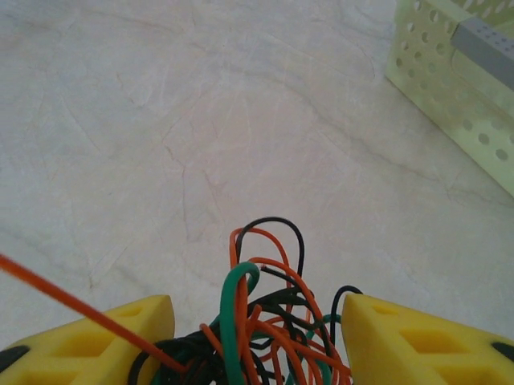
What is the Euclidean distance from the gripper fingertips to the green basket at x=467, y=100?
201 mm
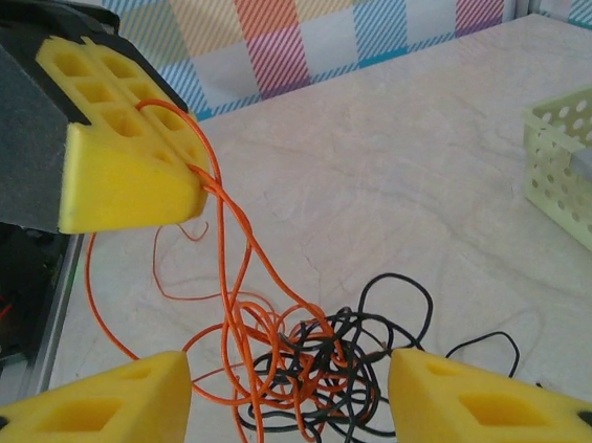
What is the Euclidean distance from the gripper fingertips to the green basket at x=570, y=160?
265 mm
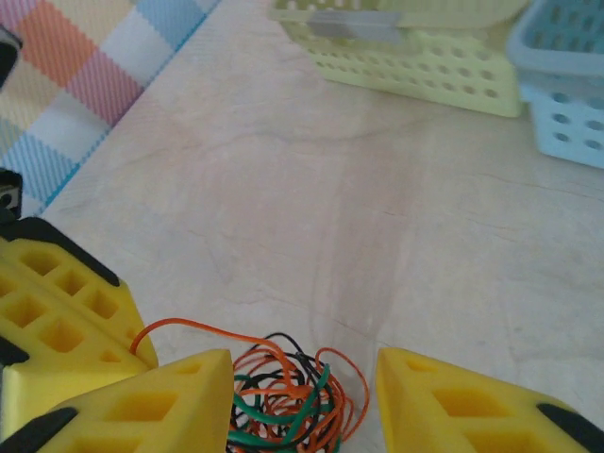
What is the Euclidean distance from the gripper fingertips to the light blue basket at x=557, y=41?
203 mm
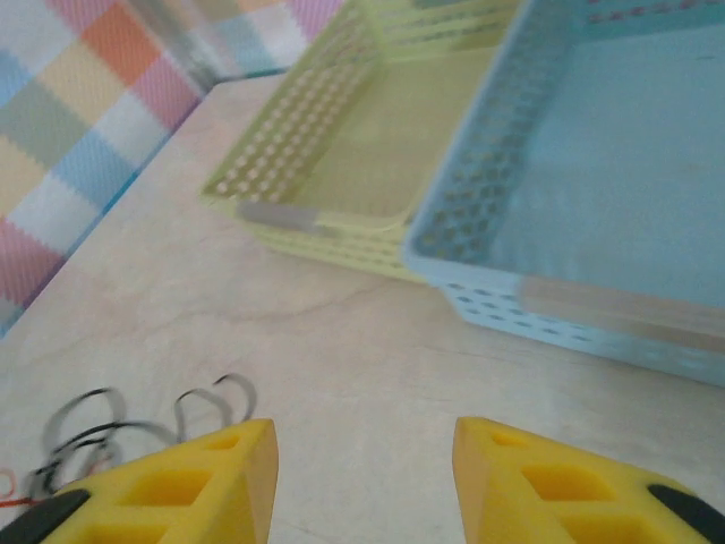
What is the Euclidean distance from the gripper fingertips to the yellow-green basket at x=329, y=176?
362 mm
